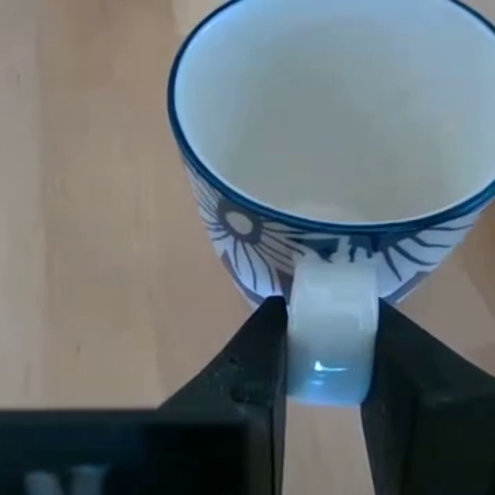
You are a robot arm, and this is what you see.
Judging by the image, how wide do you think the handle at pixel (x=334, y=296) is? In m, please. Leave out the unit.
0.016
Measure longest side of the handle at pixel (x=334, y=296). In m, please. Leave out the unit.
0.029
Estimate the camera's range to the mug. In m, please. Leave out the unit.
0.138
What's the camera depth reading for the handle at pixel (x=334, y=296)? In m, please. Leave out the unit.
0.090
